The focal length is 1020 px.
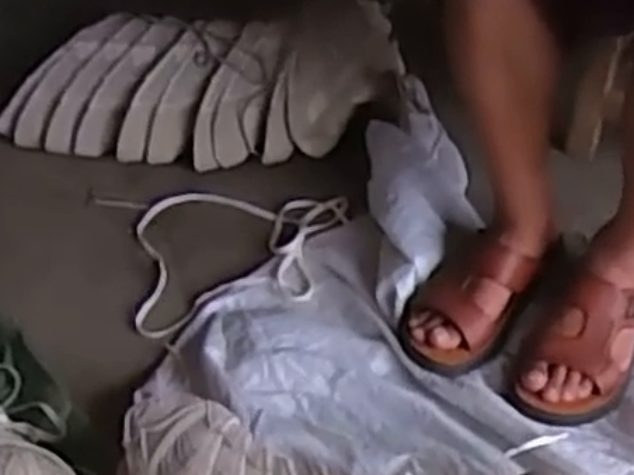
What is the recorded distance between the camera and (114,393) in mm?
1388

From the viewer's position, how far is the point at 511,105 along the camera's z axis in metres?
1.166

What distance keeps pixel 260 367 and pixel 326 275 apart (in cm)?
21.0

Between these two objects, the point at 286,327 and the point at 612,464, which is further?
the point at 286,327

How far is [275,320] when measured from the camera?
4.610 ft

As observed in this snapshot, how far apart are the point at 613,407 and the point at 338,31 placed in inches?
31.04

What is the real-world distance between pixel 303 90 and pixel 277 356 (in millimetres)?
532

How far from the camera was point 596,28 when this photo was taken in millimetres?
1478

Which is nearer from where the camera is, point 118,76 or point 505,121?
point 505,121

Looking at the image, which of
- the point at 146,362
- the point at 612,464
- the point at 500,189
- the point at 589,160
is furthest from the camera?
the point at 589,160

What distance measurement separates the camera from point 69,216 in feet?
5.588

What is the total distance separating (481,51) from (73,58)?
0.961 metres

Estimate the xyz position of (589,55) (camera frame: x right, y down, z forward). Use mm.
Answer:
(399, -266, 1506)

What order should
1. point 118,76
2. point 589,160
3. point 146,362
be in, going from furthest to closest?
point 118,76
point 589,160
point 146,362

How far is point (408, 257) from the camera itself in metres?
1.369

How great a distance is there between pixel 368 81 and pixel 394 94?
0.165 ft

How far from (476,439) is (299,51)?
77.7 centimetres

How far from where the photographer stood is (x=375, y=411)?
1258mm

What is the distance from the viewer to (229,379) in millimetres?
1312

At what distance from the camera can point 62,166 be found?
1.819 meters

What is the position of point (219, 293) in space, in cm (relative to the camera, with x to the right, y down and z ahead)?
(-14.1, 8.2, 148.7)

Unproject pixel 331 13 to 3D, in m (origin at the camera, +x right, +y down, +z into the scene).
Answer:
(0.025, -0.367, 1.702)
